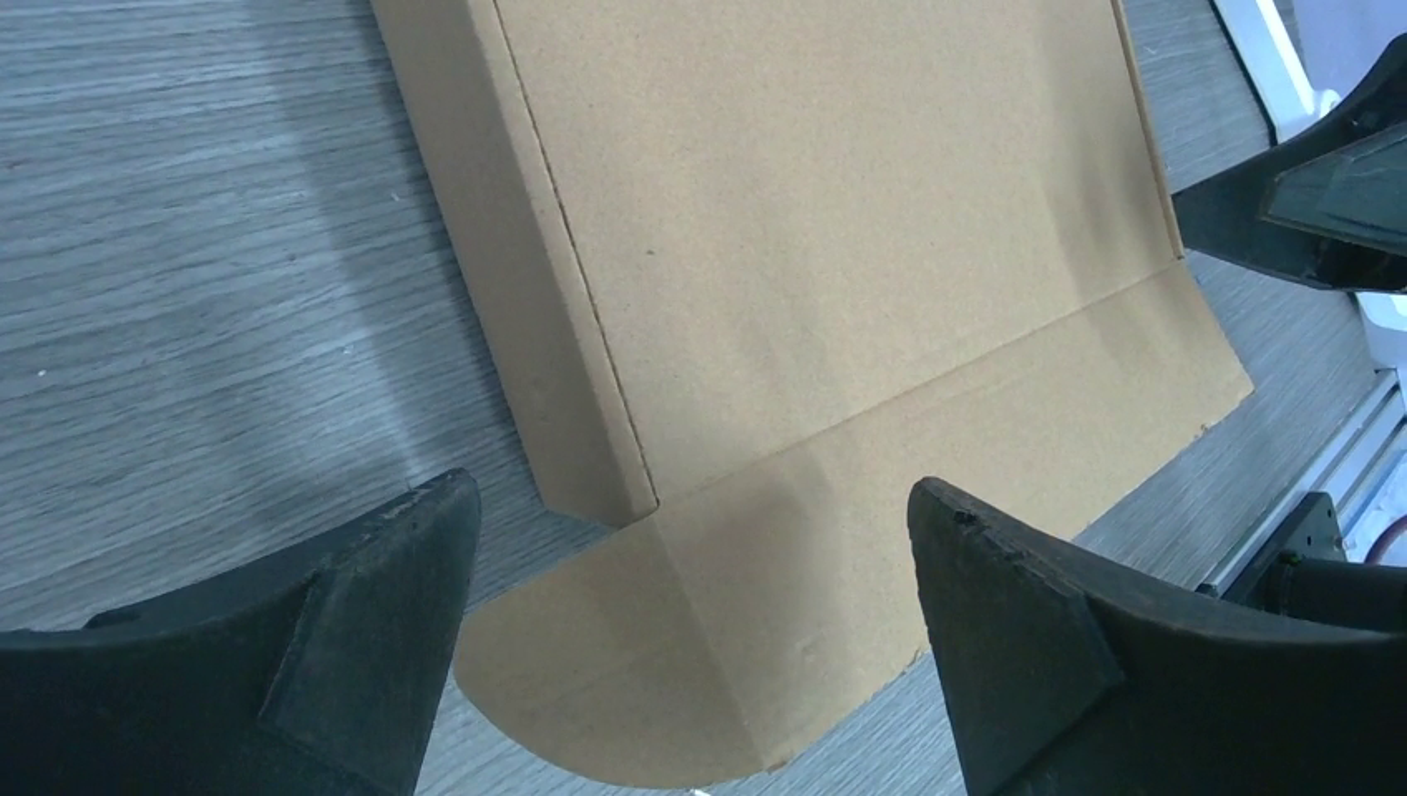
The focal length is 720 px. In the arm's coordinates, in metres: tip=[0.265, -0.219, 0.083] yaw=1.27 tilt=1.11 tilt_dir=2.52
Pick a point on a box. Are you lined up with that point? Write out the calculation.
Box: at (808, 211)
Where the gripper would land if lowered vertically: (679, 488)
Gap right in the picture ≈ 0.035 m
Gap up in the picture ≈ 0.069 m
Picture right, in the arm's axes = (cos(yaw), sin(yaw)) = (cos(1.27), sin(1.27)) = (0.296, 0.955)
Picture up, in the arm's axes = (-sin(yaw), cos(yaw)) = (-0.955, 0.296)
Move = gap right · picture right + gap up · picture up = 0.035 · (0.296, 0.955) + 0.069 · (-0.955, 0.296) = (-0.056, 0.054) m
Goal = tip + move = (0.265, -0.219) + (-0.056, 0.054) = (0.209, -0.165) m
Length of the move = √((-0.056)² + 0.054²) = 0.078 m
Lined up (within 0.02 m)? 0.078 ≥ 0.02, so no
